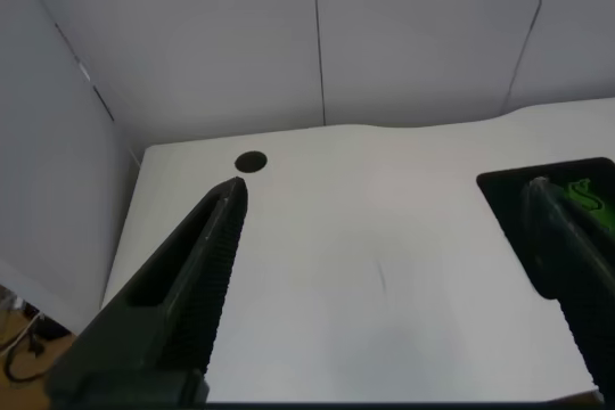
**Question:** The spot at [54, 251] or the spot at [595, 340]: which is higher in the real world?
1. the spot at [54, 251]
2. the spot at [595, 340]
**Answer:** 2. the spot at [595, 340]

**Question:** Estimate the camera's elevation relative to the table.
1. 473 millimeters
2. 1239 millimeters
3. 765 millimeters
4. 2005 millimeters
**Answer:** 1. 473 millimeters

